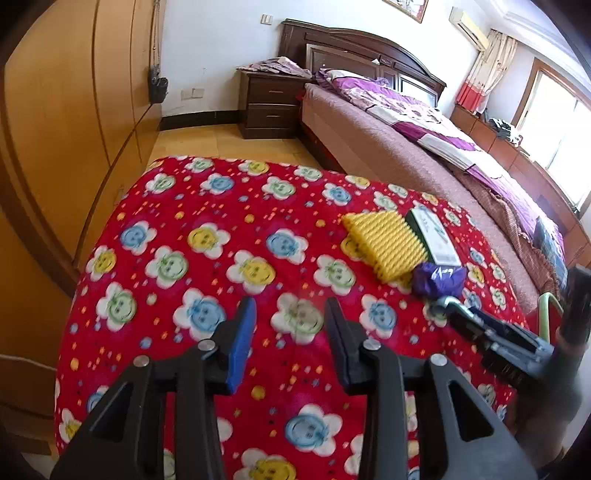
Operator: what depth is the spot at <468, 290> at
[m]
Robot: Maybe 0.216 m.
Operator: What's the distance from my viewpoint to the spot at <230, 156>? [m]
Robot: Close to 1.332 m.
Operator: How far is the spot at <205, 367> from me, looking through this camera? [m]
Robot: Roughly 0.065 m from the viewpoint.
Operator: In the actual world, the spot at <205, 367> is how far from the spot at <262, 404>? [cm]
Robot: My estimate is 8.4 cm.
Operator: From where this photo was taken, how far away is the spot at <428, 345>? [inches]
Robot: It's 6.5 in away.
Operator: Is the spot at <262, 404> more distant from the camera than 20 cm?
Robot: Nope.
